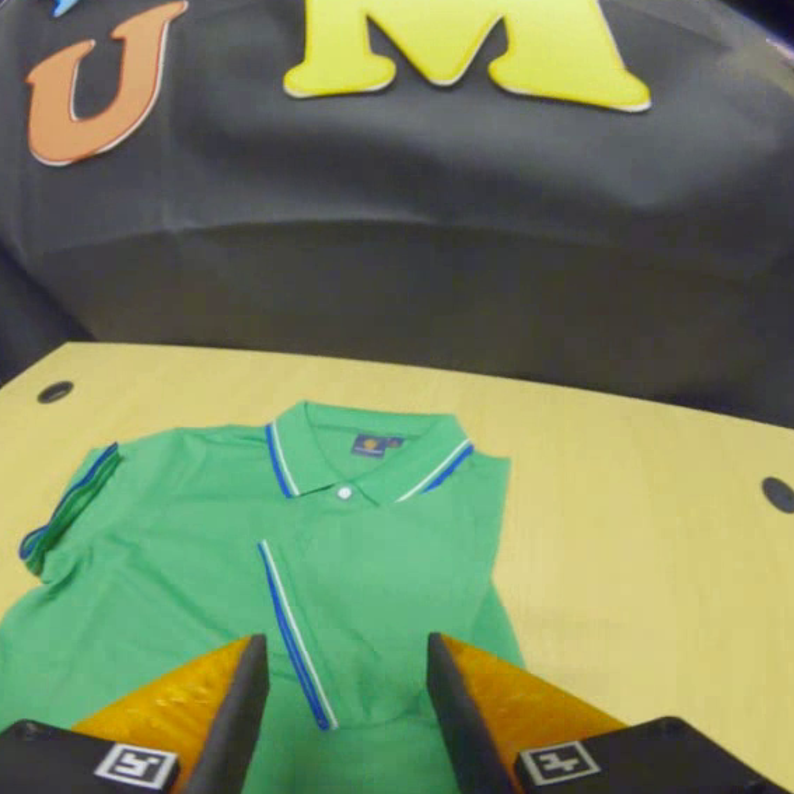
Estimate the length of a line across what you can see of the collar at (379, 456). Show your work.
Actual size ≈ 16.4 cm
Opposite edges: (267, 446), (457, 463)
Size in the image = √((457 - 267)² + (463 - 446)²) = 191 px
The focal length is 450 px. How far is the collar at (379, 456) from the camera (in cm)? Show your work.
Distance from the camera = focal length × actual size / size in the image = 450 × 16.4 / 191 = 38.6 cm
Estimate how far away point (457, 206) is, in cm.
35.4
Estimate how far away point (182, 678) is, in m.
0.11
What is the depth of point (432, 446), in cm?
38.3
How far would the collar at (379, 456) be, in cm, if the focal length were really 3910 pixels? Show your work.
Distance from the camera = focal length × actual size / size in the image = 3910 × 16.4 / 191 = 335.7 cm
